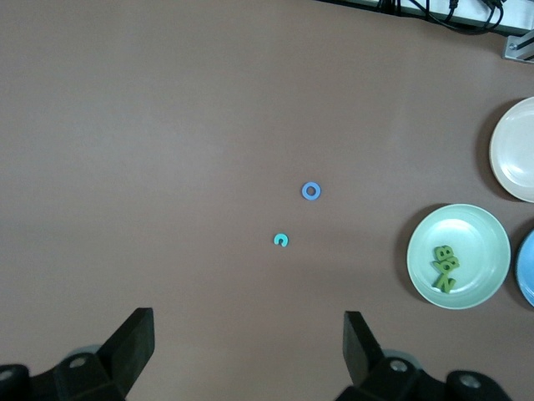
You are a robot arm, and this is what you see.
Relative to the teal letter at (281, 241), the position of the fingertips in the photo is lower.
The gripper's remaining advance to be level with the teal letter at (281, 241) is 434 mm.
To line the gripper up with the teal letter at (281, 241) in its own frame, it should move 32 mm to the right and 44 mm down.
